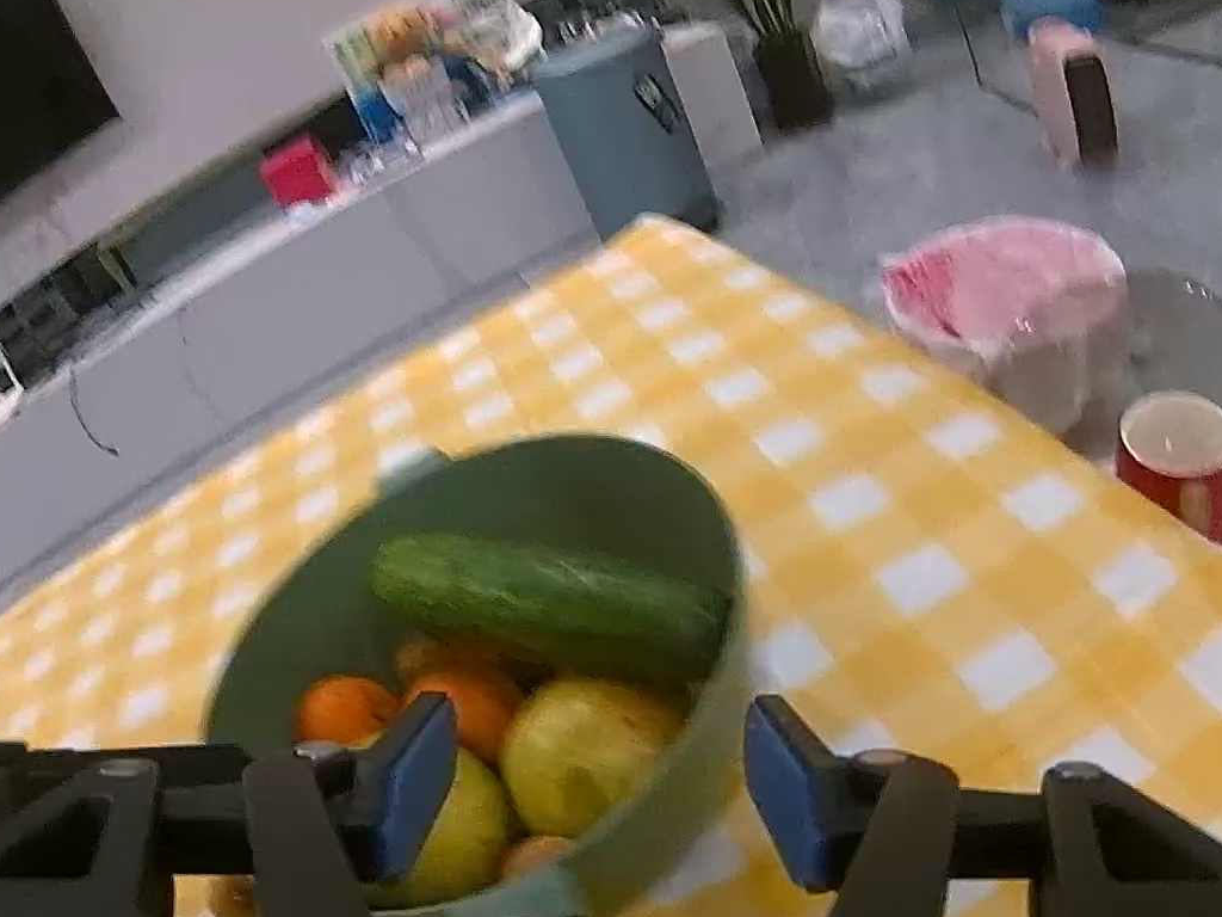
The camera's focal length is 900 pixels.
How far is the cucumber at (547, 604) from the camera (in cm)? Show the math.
Actual span ≈ 3.5 cm
Edge pixels: (535, 661), (559, 549)
Apparent span = √((559 − 535)² + (661 − 549)²) = 115 px
Distance from the camera = focal length × actual span ÷ apparent span = 900 × 3.5 ÷ 115 = 27.4 cm
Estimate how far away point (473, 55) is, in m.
1.690
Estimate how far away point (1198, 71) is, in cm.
143.7
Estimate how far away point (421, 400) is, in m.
0.587
